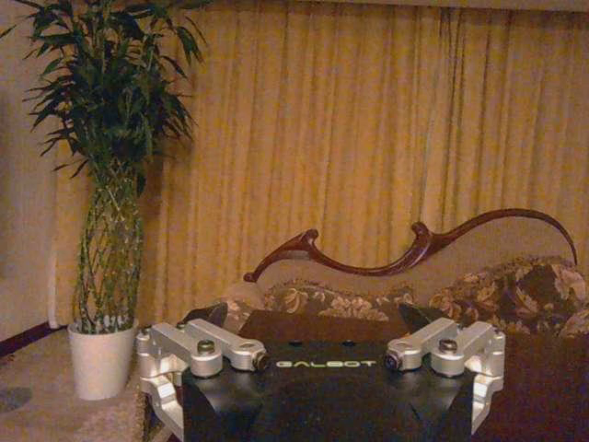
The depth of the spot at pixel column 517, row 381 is 1.7 feet.
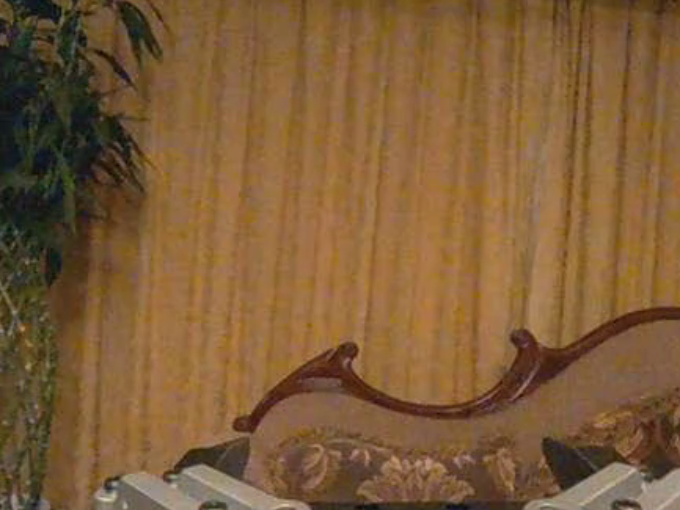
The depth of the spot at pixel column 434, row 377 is 8.2 feet.
